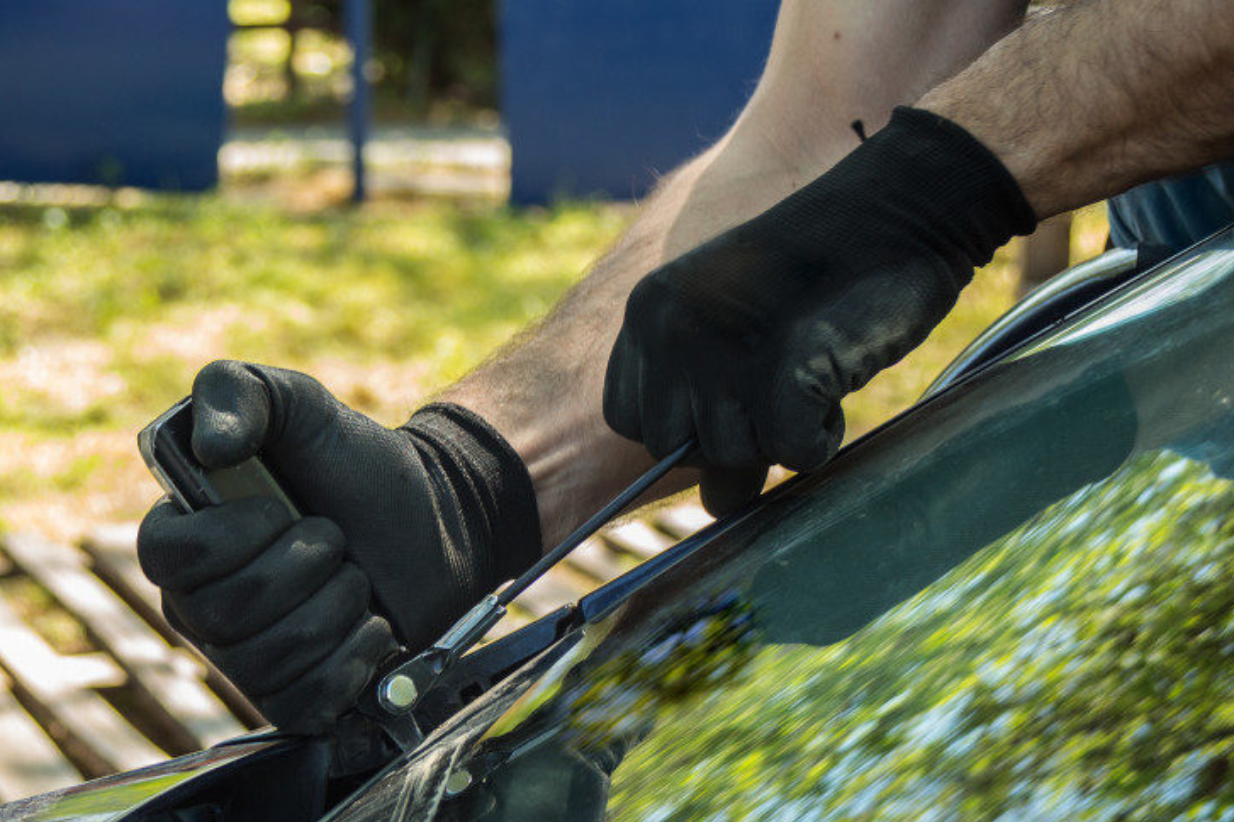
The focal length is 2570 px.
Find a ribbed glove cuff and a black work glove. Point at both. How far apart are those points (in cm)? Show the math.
Ribbed glove cuff: pixel (482, 488), depth ≈ 114.4 cm
Black work glove: pixel (807, 303), depth ≈ 100.6 cm
Difference in the image plane ≈ 14.6 cm
Depth difference = 114.4 - 100.6 = 13.8 cm
Straight-line distance = √(difference in the image plane² + depth difference²) = √(14.6² + 13.8²) = 20.1 cm
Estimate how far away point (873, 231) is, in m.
1.011
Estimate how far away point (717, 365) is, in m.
1.005
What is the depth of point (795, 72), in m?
1.288
